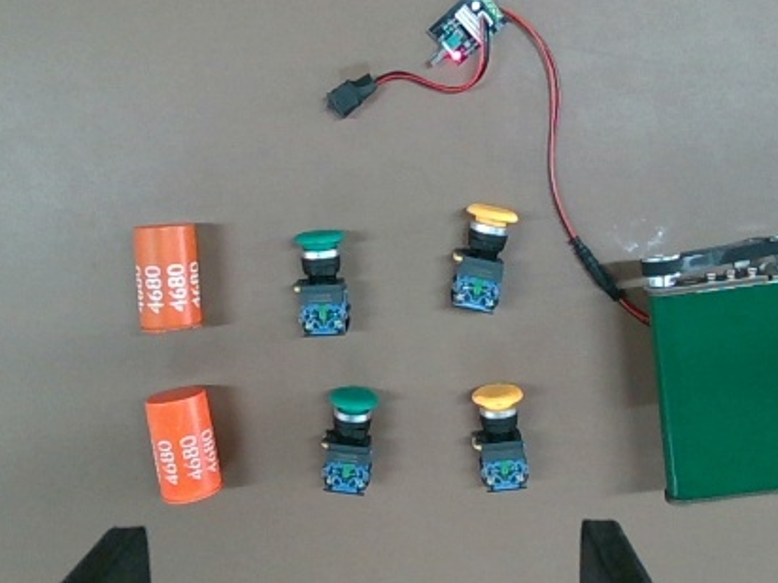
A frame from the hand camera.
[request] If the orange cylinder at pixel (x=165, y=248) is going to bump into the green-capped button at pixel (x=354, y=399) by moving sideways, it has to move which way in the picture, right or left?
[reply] right
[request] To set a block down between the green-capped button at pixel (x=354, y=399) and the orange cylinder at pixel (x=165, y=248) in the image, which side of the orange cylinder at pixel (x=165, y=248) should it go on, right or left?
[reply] right
